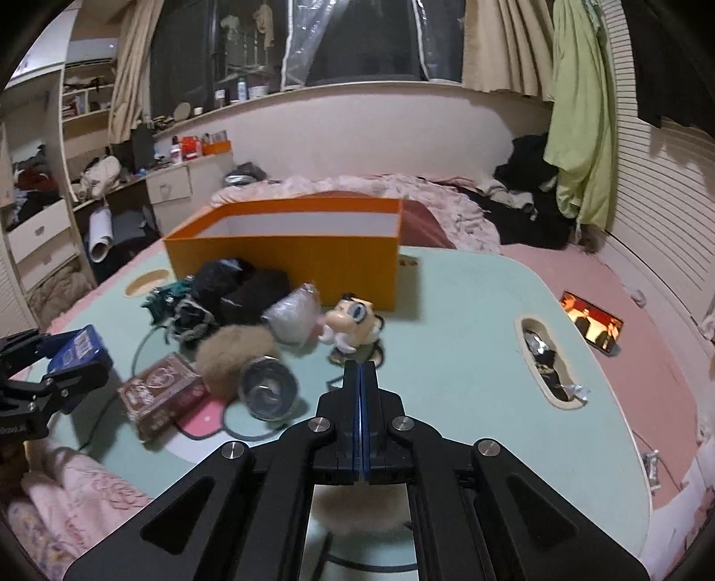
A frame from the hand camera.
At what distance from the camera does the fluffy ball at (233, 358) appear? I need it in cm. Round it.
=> The camera is 14 cm from the fluffy ball at (233, 358).
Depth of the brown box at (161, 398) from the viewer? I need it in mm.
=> The camera is 123 mm from the brown box at (161, 398).
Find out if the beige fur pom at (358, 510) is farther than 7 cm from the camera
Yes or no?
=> Yes.
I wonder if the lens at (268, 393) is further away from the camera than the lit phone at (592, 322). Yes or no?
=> No.
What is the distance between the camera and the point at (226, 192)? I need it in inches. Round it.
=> Depth: 41 in.
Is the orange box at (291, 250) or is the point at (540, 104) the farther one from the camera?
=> The point at (540, 104) sits farther back.
